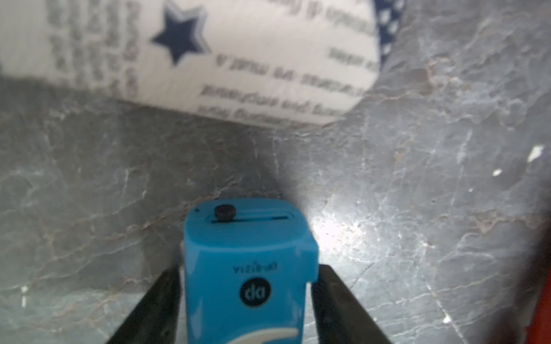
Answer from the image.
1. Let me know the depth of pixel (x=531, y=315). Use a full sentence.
In this image, the depth of pixel (x=531, y=315) is roughly 0.142 meters.
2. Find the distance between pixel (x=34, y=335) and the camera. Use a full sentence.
In camera coordinates, pixel (x=34, y=335) has a depth of 0.090 meters.
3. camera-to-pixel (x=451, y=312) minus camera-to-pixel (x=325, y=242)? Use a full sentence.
The depth offset of pixel (x=451, y=312) relative to pixel (x=325, y=242) is 0.029 meters.
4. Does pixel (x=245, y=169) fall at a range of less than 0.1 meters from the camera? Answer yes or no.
yes
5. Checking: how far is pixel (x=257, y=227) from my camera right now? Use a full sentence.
The distance between the lens and pixel (x=257, y=227) is 0.070 meters.
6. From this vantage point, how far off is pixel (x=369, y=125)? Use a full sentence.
The depth at pixel (x=369, y=125) is 0.088 meters.
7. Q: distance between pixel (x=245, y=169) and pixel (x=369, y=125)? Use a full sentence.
From pixel (x=245, y=169) to pixel (x=369, y=125) it is 0.043 meters.
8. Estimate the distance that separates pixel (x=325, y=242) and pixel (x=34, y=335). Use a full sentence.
The direct distance between pixel (x=325, y=242) and pixel (x=34, y=335) works out to 0.109 meters.
